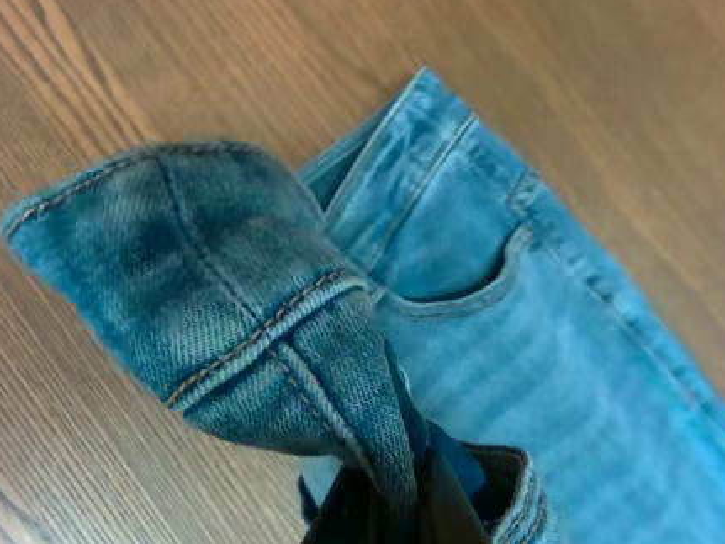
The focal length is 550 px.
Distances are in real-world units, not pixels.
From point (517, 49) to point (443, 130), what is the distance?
7.7 cm

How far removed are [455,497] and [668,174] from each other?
0.335 meters

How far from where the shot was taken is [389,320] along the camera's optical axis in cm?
30.7

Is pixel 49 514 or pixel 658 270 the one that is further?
pixel 658 270

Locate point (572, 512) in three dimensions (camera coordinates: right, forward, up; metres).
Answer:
(0.121, 0.303, -0.139)

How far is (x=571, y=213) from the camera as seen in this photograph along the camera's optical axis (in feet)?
1.077

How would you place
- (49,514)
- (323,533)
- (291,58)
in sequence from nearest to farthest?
1. (323,533)
2. (49,514)
3. (291,58)

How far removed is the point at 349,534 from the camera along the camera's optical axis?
0.064 metres

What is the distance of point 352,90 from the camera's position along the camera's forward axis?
0.326m

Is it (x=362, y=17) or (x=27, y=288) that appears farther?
(x=362, y=17)

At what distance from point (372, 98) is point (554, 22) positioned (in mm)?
130

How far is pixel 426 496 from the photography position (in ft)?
0.241

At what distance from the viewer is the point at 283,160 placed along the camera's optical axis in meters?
0.317

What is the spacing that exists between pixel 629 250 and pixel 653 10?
16.2 centimetres

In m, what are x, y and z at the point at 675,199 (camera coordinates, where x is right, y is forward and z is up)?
(0.200, 0.336, 0.046)

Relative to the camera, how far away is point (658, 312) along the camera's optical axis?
326 mm

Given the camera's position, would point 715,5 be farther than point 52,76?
Yes

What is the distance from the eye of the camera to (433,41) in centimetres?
33.3

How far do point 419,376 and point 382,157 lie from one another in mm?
126

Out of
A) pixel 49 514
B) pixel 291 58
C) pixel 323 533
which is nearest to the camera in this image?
pixel 323 533

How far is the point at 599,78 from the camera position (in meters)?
0.340

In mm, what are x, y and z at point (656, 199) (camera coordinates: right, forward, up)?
(187, 335, 46)

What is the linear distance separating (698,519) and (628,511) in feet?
0.157
